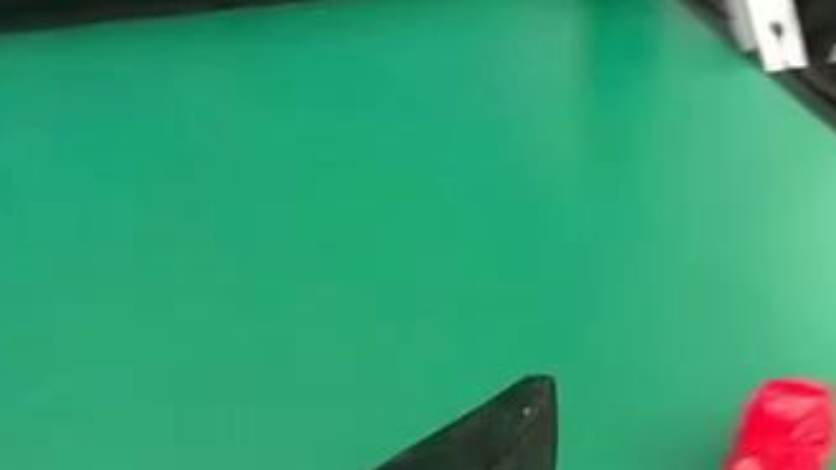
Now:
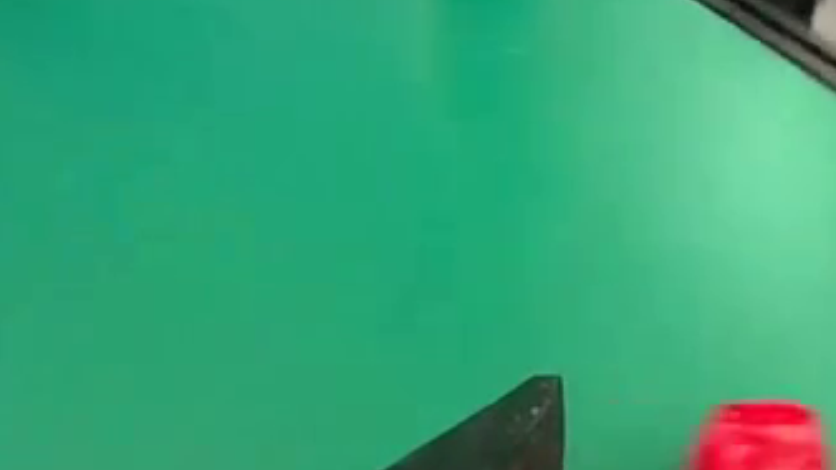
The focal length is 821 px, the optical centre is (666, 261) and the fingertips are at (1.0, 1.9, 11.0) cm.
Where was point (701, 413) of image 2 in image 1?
[749, 383]
